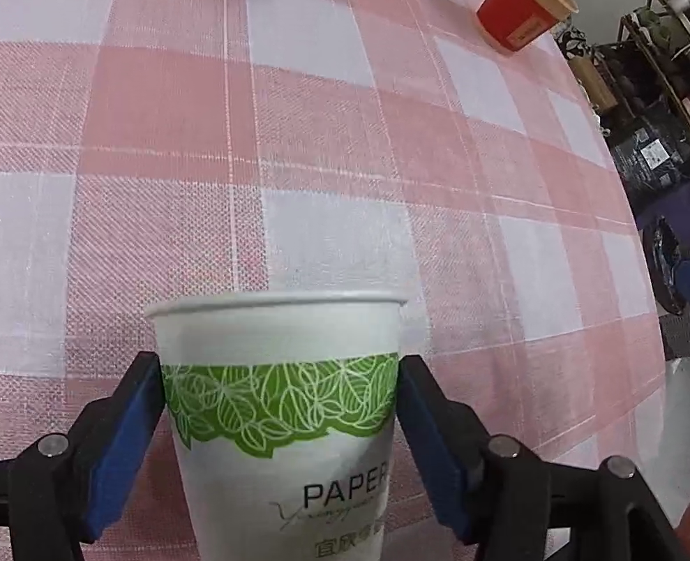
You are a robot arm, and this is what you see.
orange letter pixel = Orange letter not found.
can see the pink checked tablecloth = Y.
